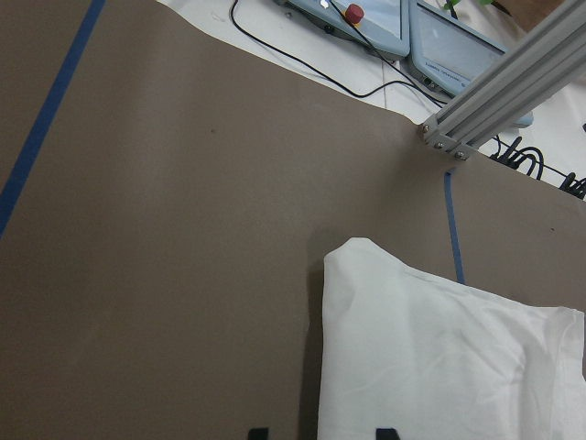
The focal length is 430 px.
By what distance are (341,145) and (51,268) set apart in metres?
0.288

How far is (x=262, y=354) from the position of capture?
0.305 metres

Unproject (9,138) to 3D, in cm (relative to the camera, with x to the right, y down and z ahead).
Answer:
(-19.4, -5.7, 29.0)

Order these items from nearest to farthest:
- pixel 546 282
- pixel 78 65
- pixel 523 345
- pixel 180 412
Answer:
pixel 180 412 < pixel 78 65 < pixel 523 345 < pixel 546 282

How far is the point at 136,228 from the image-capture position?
30.4 centimetres

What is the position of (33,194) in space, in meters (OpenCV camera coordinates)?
(-0.172, -0.018, 0.281)

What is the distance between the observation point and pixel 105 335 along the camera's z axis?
26.5 centimetres

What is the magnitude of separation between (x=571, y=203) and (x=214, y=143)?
53.1cm

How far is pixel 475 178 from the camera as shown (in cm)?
52.6

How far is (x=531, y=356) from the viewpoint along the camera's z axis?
1.414 feet

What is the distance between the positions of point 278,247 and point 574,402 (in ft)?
1.135

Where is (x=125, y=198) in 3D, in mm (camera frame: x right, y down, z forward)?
(-122, -17, 310)

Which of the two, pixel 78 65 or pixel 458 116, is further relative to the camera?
pixel 458 116

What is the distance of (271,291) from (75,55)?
0.808 ft

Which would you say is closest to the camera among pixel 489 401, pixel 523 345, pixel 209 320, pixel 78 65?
pixel 209 320

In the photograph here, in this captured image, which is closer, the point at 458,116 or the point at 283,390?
the point at 283,390

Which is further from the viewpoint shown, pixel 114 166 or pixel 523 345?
pixel 523 345

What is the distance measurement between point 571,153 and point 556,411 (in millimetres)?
695

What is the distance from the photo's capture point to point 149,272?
0.294 metres

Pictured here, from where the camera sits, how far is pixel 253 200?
1.183 ft

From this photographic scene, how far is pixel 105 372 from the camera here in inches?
10.07

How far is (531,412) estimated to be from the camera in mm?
396

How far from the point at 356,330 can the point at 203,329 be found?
12.8 cm
